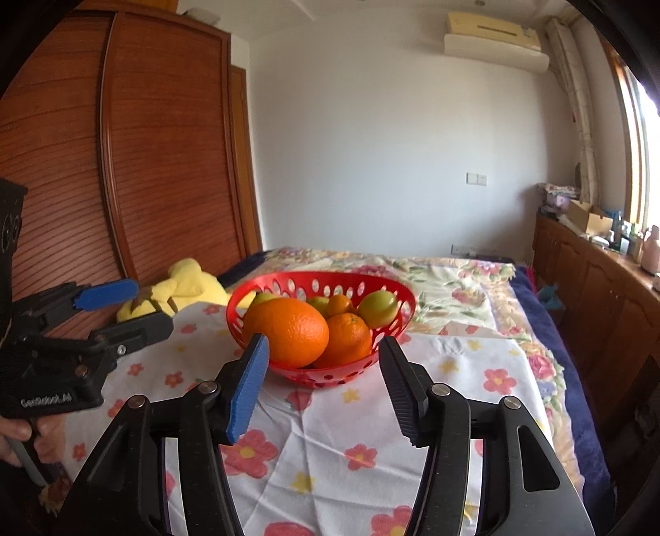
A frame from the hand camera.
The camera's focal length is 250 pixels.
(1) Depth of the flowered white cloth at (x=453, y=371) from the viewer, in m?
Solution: About 0.302 meters from the camera.
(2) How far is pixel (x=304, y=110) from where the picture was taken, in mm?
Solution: 1836 millimeters.
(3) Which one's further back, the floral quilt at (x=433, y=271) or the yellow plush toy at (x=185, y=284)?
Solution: The floral quilt lies farther out.
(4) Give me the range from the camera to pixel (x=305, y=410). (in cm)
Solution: Roughly 27.6 centimeters.
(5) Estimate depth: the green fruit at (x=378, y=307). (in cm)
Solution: Around 31.9 centimeters.
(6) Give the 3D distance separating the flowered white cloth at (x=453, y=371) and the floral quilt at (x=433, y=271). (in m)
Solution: Around 0.950 meters.
